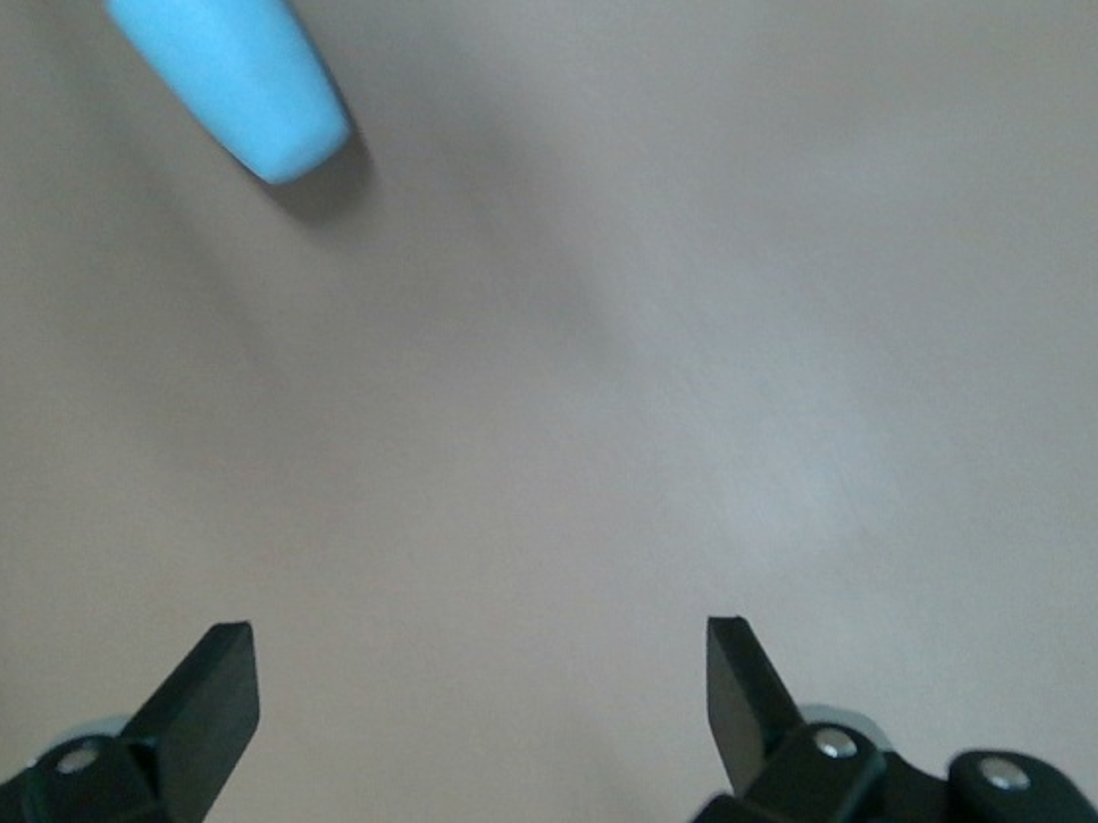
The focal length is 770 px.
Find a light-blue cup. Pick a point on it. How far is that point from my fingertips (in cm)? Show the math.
Where the fingertips would meet: at (482, 630), depth: about 16.4 cm
Light-blue cup: at (196, 0), depth: about 35.4 cm
Ahead = object depth - fingertip depth = 35.4 - 16.4 = 19.0 cm
Right of the fingertips: about -14.6 cm
Down from the fingertips: about -22.3 cm
Total distance = sqrt(ahead^2 + right^2 + down^2) = sqrt(19.0^2 + (-14.6)^2 + (-22.3)^2) = 32.7 cm
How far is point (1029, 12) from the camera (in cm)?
37.5
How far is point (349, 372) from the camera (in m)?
0.43
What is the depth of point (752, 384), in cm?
41.5
